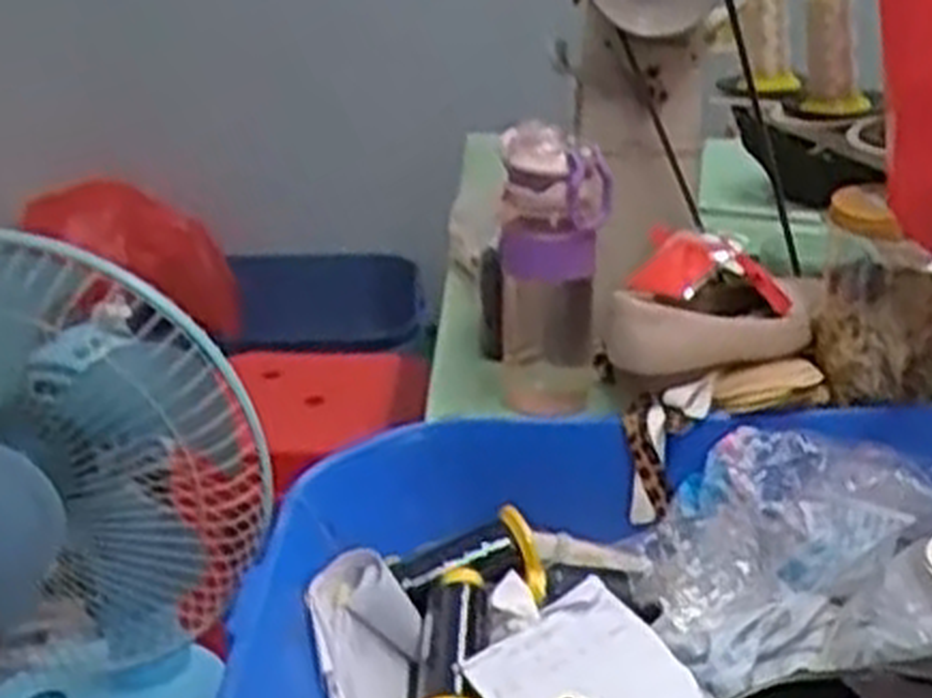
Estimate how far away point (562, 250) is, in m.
1.051
